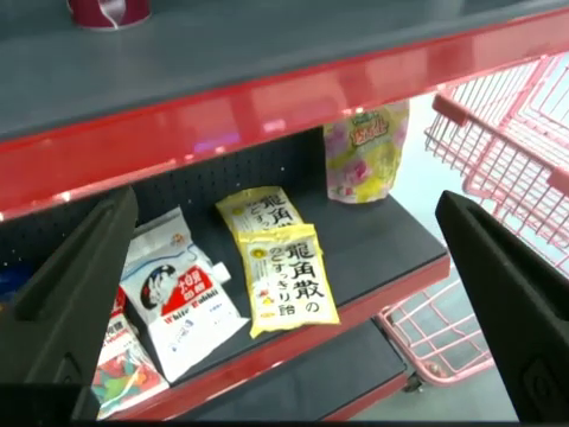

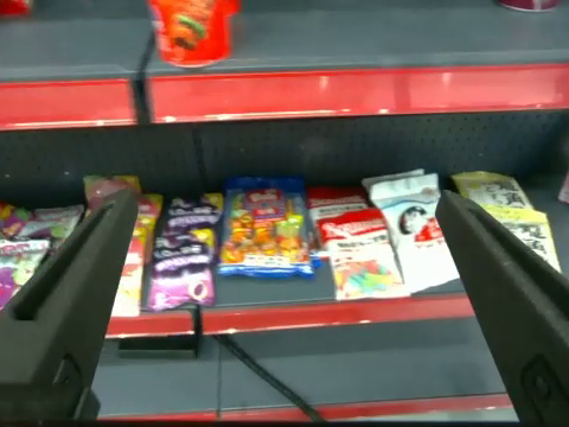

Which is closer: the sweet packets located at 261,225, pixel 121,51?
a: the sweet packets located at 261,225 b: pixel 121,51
b: pixel 121,51
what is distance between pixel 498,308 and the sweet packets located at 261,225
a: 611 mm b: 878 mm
a: 611 mm
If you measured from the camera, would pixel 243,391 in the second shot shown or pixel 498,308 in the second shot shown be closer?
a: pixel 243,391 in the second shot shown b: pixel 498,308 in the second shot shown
b: pixel 498,308 in the second shot shown
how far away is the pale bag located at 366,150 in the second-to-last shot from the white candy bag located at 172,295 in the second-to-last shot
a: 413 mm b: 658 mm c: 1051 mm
a: 413 mm
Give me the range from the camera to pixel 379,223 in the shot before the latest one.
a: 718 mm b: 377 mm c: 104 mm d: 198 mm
a: 718 mm
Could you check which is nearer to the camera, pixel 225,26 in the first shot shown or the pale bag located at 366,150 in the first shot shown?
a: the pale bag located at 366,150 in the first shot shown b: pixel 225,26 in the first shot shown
b: pixel 225,26 in the first shot shown
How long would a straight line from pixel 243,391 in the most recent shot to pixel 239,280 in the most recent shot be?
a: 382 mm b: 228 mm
a: 382 mm
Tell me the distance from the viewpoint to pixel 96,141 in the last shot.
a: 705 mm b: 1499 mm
a: 705 mm
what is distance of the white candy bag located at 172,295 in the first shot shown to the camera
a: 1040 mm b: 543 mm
b: 543 mm
